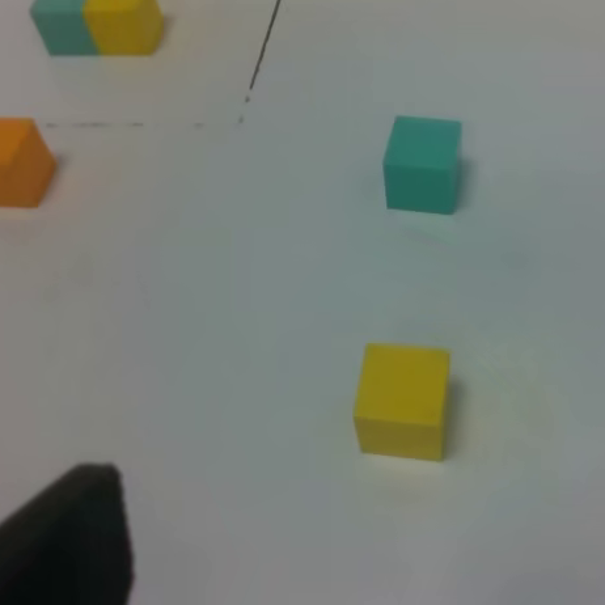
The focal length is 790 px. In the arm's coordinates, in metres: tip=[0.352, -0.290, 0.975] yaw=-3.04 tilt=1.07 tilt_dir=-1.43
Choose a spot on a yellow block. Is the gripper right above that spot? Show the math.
Yellow block: at (402, 402)
Going straight down, the gripper lands: below the picture
Offset right in the picture ≈ -0.002 m
Offset up in the picture ≈ 0.115 m
Picture right, in the arm's axes = (cos(yaw), sin(yaw)) = (cos(-3.04), sin(-3.04)) = (-0.995, -0.101)
Picture up, in the arm's axes = (-sin(yaw), cos(yaw)) = (0.101, -0.995)
Move = offset right · picture right + offset up · picture up = -0.002 · (-0.995, -0.101) + 0.115 · (0.101, -0.995) = (0.014, -0.114) m
New position = tip + move = (0.352, -0.290) + (0.014, -0.114) = (0.366, -0.404) m
Distance to move = √(0.014² + (-0.114)²) = 0.115 m
Lined up (within 0.02 m)? 0.115 ≥ 0.02, so no
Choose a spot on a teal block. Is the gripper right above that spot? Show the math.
Teal block: at (421, 165)
Going straight down, the gripper lands: below the picture
Offset right in the picture ≈ 0.011 m
Offset up in the picture ≈ 0.254 m
Picture right, in the arm's axes = (cos(yaw), sin(yaw)) = (cos(-3.04), sin(-3.04)) = (-0.995, -0.101)
Picture up, in the arm's axes = (-sin(yaw), cos(yaw)) = (0.101, -0.995)
Move = offset right · picture right + offset up · picture up = 0.011 · (-0.995, -0.101) + 0.254 · (0.101, -0.995) = (0.015, -0.254) m
New position = tip + move = (0.352, -0.290) + (0.015, -0.254) = (0.367, -0.544) m
Distance to move = √(0.015² + (-0.254)²) = 0.254 m
Lined up (within 0.02 m)? 0.254 ≥ 0.02, so no
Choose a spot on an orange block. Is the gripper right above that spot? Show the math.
Orange block: at (4, 163)
Going straight down, the gripper lands: below the picture
Offset right in the picture ≈ -0.215 m
Offset up in the picture ≈ 0.277 m
Picture right, in the arm's axes = (cos(yaw), sin(yaw)) = (cos(-3.04), sin(-3.04)) = (-0.995, -0.101)
Picture up, in the arm's axes = (-sin(yaw), cos(yaw)) = (0.101, -0.995)
Move = offset right · picture right + offset up · picture up = -0.215 · (-0.995, -0.101) + 0.277 · (0.101, -0.995) = (0.242, -0.254) m
New position = tip + move = (0.352, -0.290) + (0.242, -0.254) = (0.594, -0.544) m
Distance to move = √(0.242² + (-0.254)²) = 0.351 m
Lined up (within 0.02 m)? 0.351 ≥ 0.02, so no
